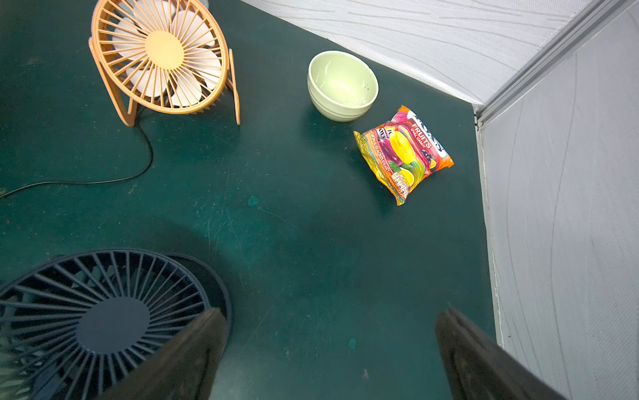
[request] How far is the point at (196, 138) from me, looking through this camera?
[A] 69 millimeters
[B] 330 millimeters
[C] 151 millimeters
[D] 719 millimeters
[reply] B
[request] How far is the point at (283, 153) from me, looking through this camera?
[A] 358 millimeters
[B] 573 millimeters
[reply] A
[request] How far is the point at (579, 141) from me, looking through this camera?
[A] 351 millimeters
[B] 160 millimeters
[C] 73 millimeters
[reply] A
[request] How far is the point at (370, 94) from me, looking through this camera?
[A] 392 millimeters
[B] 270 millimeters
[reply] A
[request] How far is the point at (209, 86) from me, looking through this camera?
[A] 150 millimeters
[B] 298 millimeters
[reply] B
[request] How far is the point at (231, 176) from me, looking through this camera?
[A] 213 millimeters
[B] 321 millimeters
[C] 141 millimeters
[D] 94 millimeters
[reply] B
